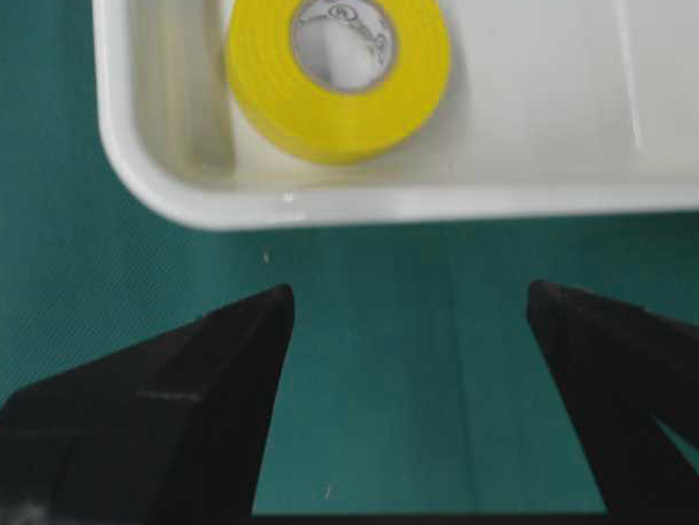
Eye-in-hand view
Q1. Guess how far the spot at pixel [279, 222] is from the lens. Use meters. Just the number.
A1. 0.210

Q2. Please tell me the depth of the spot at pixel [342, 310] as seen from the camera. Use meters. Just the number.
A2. 0.255

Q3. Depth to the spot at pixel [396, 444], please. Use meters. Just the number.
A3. 0.253

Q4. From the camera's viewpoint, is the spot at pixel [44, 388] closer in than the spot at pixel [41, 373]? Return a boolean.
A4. True

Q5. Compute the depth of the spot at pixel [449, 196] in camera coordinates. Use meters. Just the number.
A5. 0.223

